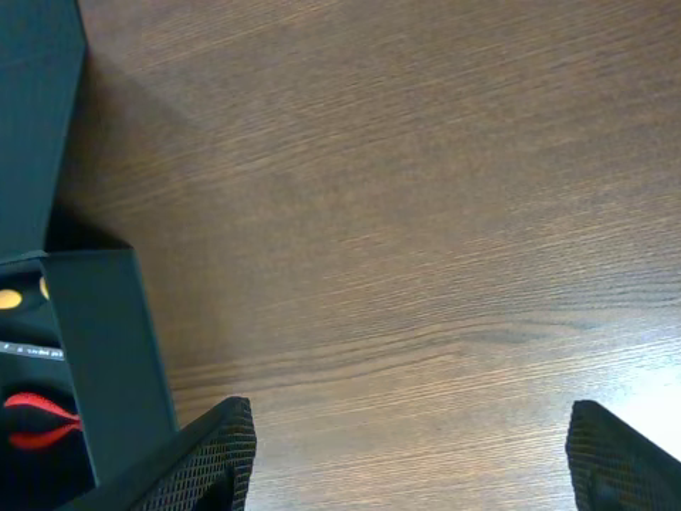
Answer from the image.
1. The black-and-yellow screwdriver at <14, 293>: nearer than 800 mm to the end effector's fingertips?
Yes.
